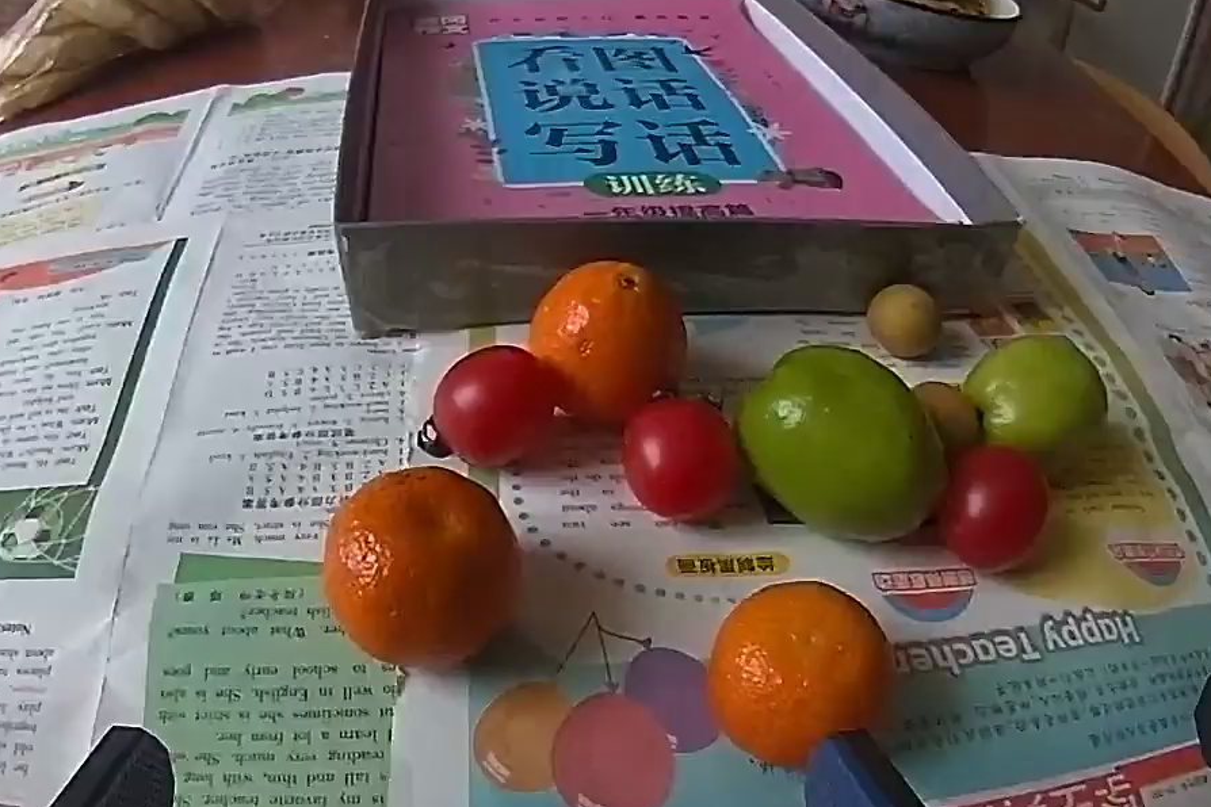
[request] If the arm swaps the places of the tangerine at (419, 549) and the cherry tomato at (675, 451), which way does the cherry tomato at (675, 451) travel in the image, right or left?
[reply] left
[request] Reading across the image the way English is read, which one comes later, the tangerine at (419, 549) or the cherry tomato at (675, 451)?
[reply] the cherry tomato
